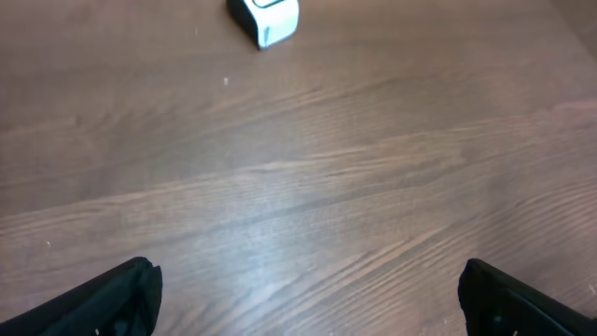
How far back from the lens is the spot at pixel (520, 294) (centimetres)? 7 cm.
How far back from the lens is the spot at pixel (378, 317) (centimetres)? 41 cm.
How far back from the lens is the spot at pixel (181, 182) (centimetres)? 41 cm.
How far back from the lens is the spot at pixel (365, 83) (centimetres)? 56 cm.
How far back from the lens is the spot at pixel (206, 188) (centimetres)? 42 cm.
How far back from the lens is the spot at pixel (146, 78) (centimetres)? 46 cm.
Estimate the distance between the camera and the spot at pixel (359, 107). (Unit: centimetres) 53 cm.
